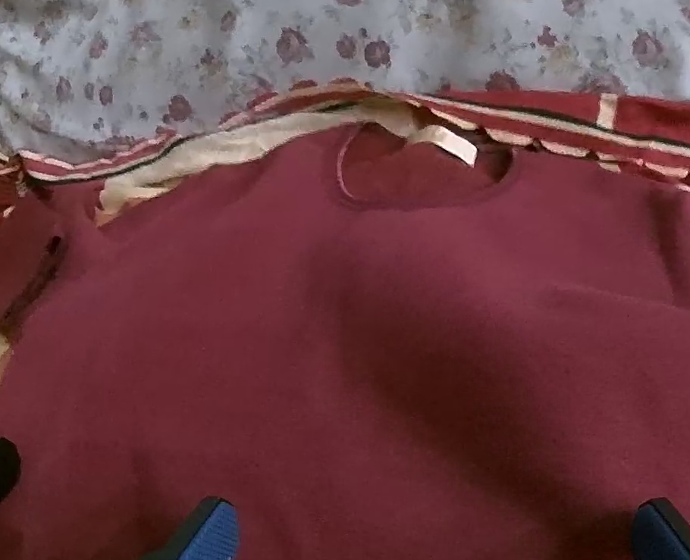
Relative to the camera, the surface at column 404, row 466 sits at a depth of 12.7 centimeters.
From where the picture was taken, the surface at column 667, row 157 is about 25.2 centimeters away.
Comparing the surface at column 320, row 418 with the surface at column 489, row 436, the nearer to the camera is the surface at column 489, row 436.
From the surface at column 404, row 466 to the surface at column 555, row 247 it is 12.1 centimeters.
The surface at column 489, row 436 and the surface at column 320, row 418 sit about 5.5 centimeters from each other.
